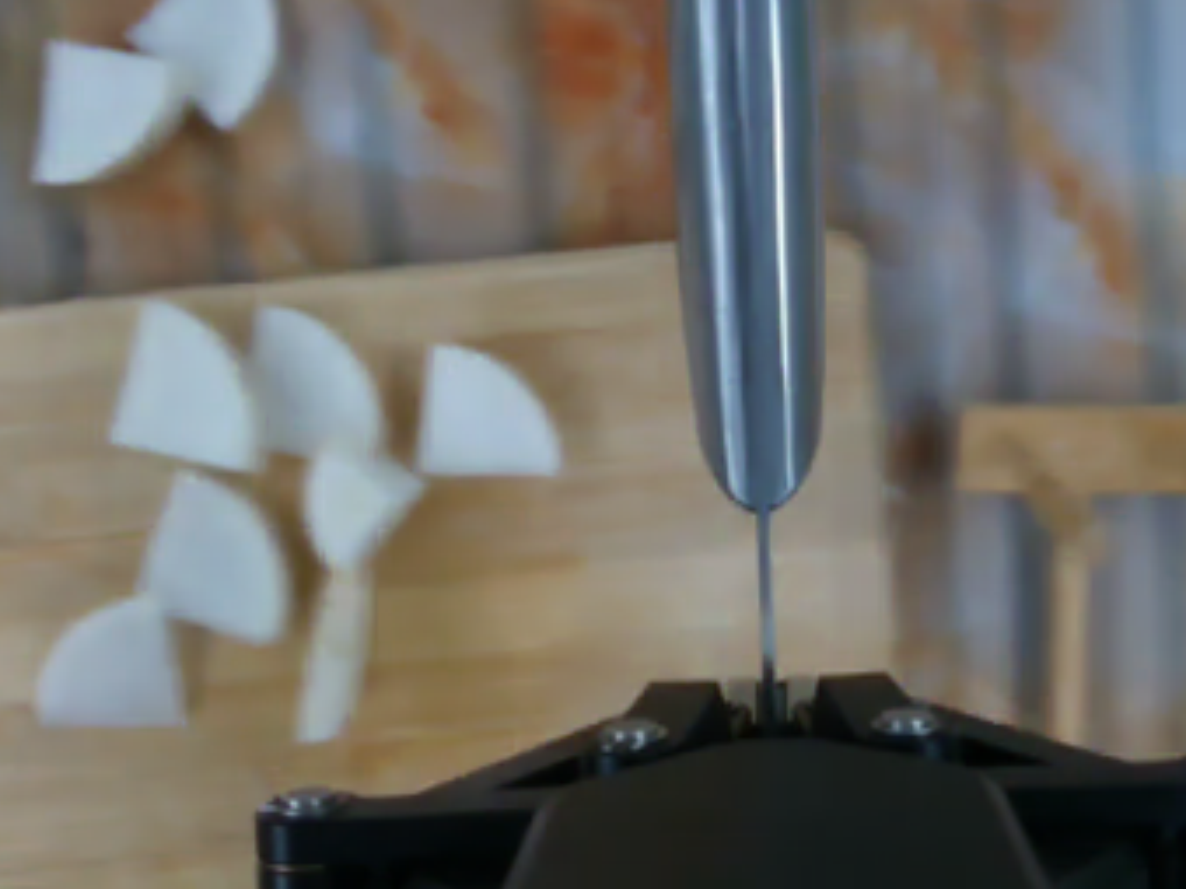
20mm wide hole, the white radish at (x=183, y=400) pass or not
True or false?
False.
